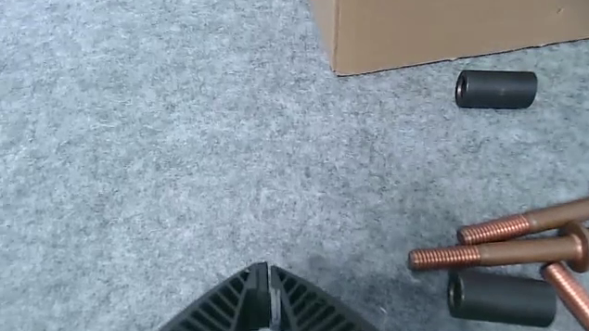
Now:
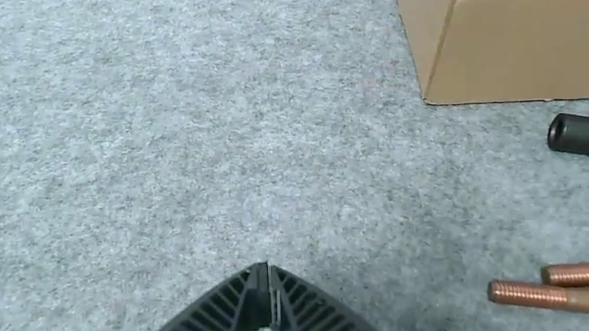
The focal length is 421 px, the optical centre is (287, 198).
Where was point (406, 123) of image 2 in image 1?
[319, 98]
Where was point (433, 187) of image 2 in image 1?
[349, 158]
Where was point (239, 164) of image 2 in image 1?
[153, 160]
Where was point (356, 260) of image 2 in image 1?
[279, 241]
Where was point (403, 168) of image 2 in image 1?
[319, 143]
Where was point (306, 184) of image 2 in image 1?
[223, 172]
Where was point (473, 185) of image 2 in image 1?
[388, 152]
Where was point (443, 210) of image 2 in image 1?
[360, 179]
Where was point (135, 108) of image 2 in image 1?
[38, 115]
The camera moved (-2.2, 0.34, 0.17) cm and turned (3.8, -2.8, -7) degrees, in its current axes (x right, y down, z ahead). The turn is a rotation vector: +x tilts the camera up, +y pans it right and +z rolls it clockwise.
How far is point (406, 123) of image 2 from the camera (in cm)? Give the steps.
Match in image 1: (319, 98)
Lens distortion: small
With the camera's turn undone = (319, 98) rotated by (-3.8, 2.8, 7) degrees = (349, 132)
Parallax in x = 349 - 406 = -57 px
Pixels from centre = 349 - 287 = 62 px
Depth = (focal length * move right - pixels from centre * move ahead) / parallax = (421 * (-2.2) - 62 * 0.17) / (-57) = (-926.2 - 10.54) / (-57) = -936.74 / (-57) = 16.4 cm
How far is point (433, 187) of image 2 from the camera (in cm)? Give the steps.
Match in image 1: (349, 158)
Lens distortion: small
With the camera's turn undone = (349, 158) rotated by (-3.8, 2.8, 7) degrees = (373, 195)
Parallax in x = 373 - 433 = -60 px
Pixels from centre = 373 - 287 = 86 px
Depth = (focal length * move right - pixels from centre * move ahead) / parallax = (421 * (-2.2) - 86 * 0.17) / (-60) = (-926.2 - 14.62) / (-60) = -940.82 / (-60) = 15.7 cm
